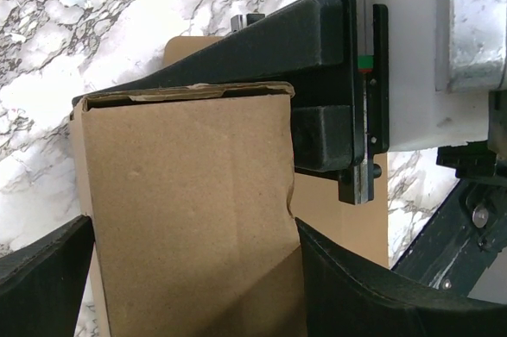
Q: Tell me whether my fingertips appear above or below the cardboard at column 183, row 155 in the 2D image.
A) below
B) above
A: A
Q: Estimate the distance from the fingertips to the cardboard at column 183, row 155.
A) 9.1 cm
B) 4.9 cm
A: B
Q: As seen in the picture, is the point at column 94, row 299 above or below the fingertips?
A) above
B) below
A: B
